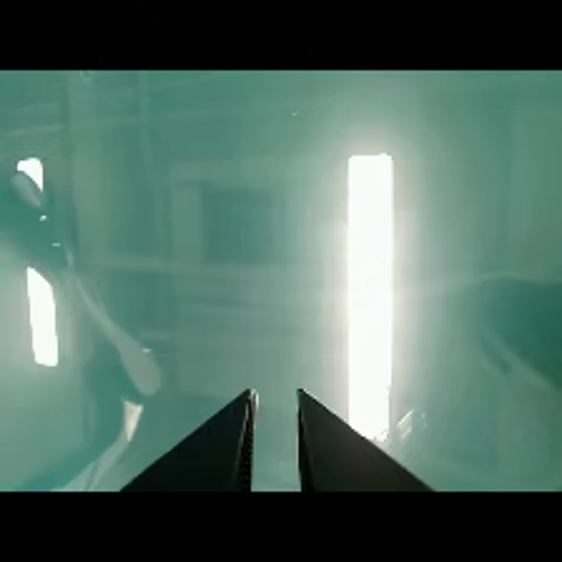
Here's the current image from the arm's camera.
Camera-to-pixel (136, 387) range? A rough figure will do.
Answer: 34 centimeters
Camera-to-pixel (352, 367) range? A rough figure will do.
Answer: 27 centimeters
Camera-to-pixel (415, 385) range? A rough figure will do.
Answer: 25 centimeters
